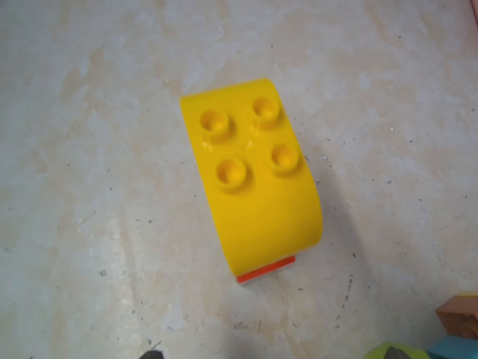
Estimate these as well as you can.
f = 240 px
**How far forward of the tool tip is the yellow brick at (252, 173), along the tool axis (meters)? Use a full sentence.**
In the gripper's forward direction, the gap from the tips to the yellow brick at (252, 173) measures 0.008 meters.

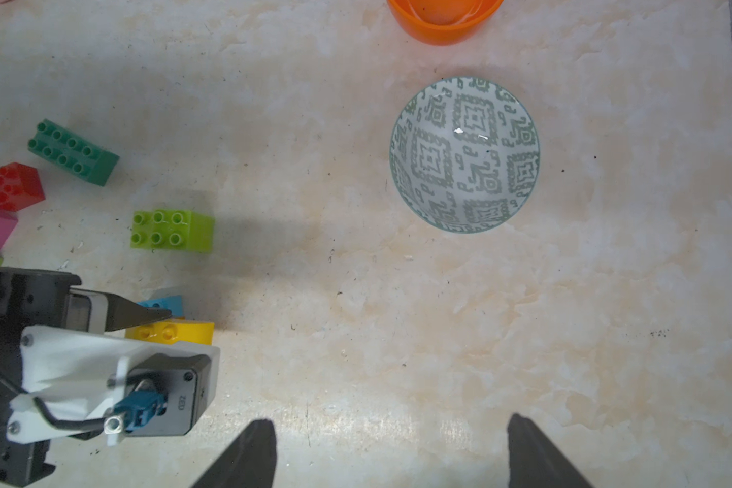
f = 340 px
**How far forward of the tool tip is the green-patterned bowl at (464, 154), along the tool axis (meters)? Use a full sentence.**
In the gripper's forward direction, the gap from the tips to the green-patterned bowl at (464, 154) measures 0.236 meters.

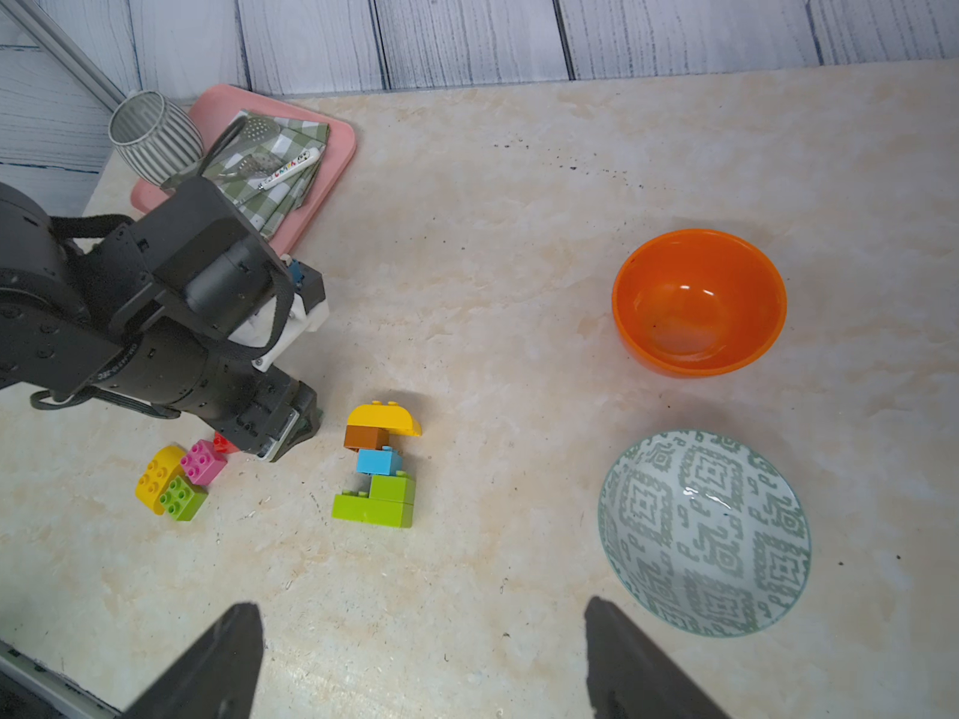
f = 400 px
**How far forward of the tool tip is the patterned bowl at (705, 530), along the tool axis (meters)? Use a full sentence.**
In the gripper's forward direction, the gap from the tips to the patterned bowl at (705, 530) measures 0.150 meters.

